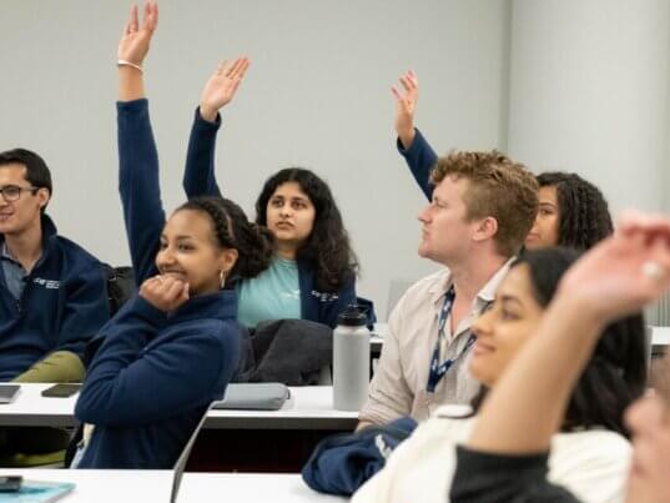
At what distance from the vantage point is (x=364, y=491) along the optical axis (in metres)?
1.84

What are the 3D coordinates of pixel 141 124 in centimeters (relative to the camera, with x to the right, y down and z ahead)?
(-50, -33, 302)

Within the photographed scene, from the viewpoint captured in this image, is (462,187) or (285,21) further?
(285,21)

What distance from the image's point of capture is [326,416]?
296 cm

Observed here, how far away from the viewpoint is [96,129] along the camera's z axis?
6466 mm

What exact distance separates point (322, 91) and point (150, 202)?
3725 mm

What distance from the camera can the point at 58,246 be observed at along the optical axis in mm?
3811

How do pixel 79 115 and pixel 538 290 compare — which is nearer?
pixel 538 290

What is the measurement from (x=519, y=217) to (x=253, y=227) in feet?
2.01

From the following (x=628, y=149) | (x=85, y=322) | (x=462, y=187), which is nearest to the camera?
(x=462, y=187)

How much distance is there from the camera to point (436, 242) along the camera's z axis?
273 centimetres

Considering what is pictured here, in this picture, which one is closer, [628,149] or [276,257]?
[276,257]

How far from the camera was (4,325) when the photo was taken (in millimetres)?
3692

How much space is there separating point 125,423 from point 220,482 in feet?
0.83

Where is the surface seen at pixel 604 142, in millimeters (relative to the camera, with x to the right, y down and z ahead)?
(1406, -567, 6180)

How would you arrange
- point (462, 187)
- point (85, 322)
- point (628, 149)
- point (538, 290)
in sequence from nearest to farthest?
1. point (538, 290)
2. point (462, 187)
3. point (85, 322)
4. point (628, 149)

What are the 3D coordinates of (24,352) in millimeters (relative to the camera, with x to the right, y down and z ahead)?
(-986, 321, 3701)

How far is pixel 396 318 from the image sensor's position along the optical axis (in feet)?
8.94

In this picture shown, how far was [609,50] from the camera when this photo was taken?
6.13 metres

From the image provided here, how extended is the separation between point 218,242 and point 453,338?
558mm

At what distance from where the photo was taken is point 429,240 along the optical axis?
2756mm

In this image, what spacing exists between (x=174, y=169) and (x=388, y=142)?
3.98ft

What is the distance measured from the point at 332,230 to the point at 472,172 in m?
1.43
